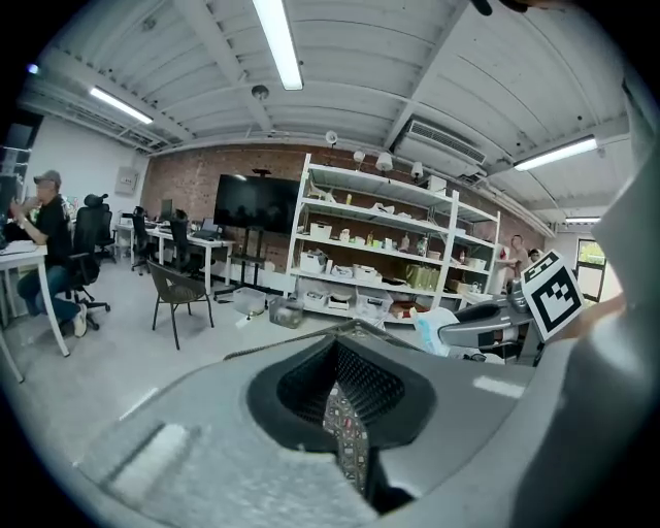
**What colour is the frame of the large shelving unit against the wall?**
The frame of the shelving unit is white.

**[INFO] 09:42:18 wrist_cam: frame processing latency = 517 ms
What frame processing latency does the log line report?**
The reported frame processing latency is 517 ms.

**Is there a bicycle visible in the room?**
No, there is not.

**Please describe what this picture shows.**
The picture shows a wide-angle view of an office or workshop with a seated person wearing a cap, desks, chairs, a large dark screen and shelves holding various items, with grey and black equipment in the foreground.

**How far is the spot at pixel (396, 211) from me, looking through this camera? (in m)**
2.27m

